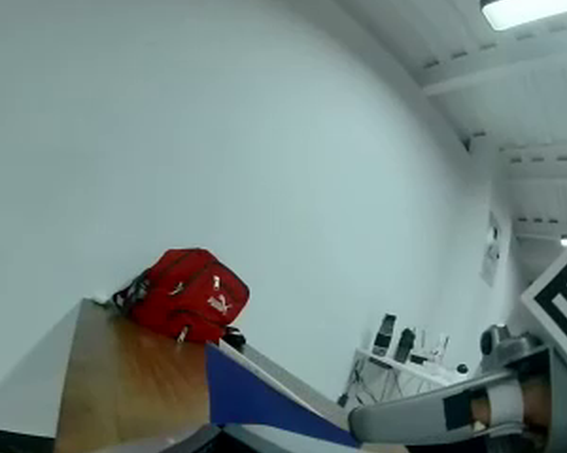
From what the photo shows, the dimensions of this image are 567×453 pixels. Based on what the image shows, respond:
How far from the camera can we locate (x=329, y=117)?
1.52 meters

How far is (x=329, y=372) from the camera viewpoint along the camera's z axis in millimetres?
1486

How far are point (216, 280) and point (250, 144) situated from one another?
627mm

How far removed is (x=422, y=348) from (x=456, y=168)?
1529mm

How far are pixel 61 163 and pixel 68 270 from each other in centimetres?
37.6

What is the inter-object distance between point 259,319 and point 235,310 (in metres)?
0.33

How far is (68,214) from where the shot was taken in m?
0.79

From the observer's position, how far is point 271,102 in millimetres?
1301

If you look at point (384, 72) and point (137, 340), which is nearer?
point (137, 340)

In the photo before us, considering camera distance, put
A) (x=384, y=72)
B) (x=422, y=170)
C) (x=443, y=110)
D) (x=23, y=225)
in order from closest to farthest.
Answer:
(x=23, y=225), (x=384, y=72), (x=422, y=170), (x=443, y=110)

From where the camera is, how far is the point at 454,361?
2.25 meters

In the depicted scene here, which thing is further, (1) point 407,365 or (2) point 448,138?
(2) point 448,138

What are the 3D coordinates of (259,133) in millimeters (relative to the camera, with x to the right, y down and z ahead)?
(-92, -407, 1257)

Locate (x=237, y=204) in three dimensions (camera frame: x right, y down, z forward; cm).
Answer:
(-18.5, -9.2, 117.4)

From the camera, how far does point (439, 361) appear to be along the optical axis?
151.7cm

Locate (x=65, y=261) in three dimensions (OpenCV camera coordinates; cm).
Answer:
(-72.1, 8.8, 77.2)

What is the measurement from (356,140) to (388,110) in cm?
43.8

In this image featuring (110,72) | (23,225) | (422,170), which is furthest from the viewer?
(422,170)

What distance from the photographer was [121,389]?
34.5 cm

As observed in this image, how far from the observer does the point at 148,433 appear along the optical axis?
26.5 centimetres

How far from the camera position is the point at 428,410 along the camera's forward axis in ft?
0.48

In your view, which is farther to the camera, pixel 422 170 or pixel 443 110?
pixel 443 110

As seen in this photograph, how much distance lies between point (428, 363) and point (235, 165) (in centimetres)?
148.6
